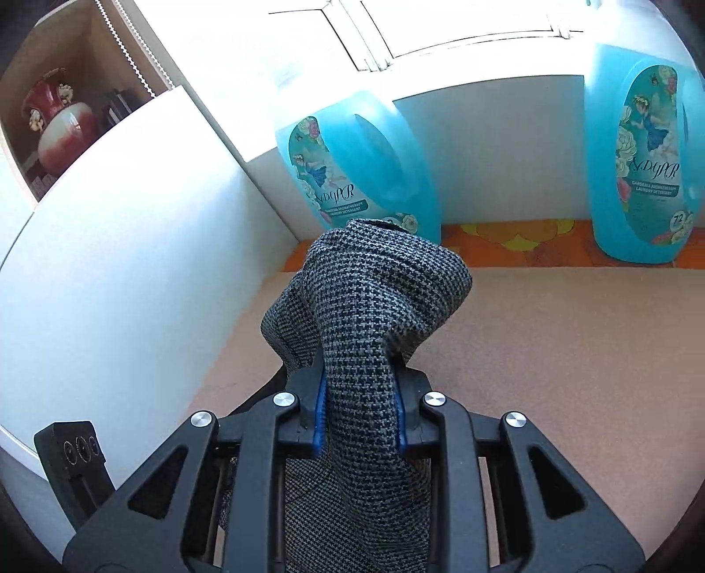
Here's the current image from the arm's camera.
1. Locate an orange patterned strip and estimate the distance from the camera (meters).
(520, 243), 0.277 m
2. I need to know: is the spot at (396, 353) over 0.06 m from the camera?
yes
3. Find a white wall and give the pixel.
(132, 247)
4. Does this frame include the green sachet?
no
